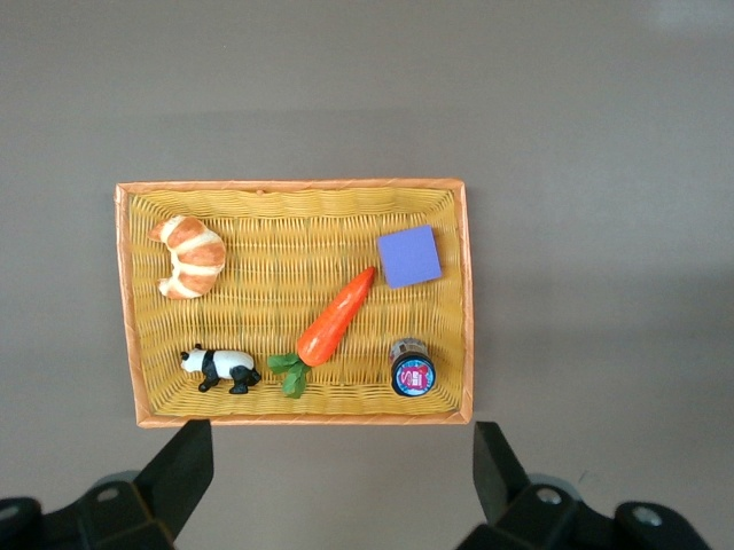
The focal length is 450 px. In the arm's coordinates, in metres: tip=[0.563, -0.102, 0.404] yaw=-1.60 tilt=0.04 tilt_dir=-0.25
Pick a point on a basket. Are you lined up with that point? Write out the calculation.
Basket: pixel (299, 237)
Spot straight below the gripper: (360, 313)
Offset right in the image ≈ -0.073 m
Offset up in the image ≈ 0.097 m
Image right, in the arm's axes = (cos(yaw), sin(yaw)) = (cos(-1.60), sin(-1.60)) = (-0.029, -1.000)
Image up, in the arm's axes = (-sin(yaw), cos(yaw)) = (1.000, -0.029)
Move = offset right · image right + offset up · image up = -0.073 · (-0.029, -1.000) + 0.097 · (1.000, -0.029) = (0.099, 0.070) m
Goal = tip + move = (0.563, -0.102) + (0.099, 0.070) = (0.662, -0.032) m
Distance to move = √(0.099² + 0.070²) = 0.121 m
Lined up (within 0.02 m)? 0.121 ≥ 0.02, so no
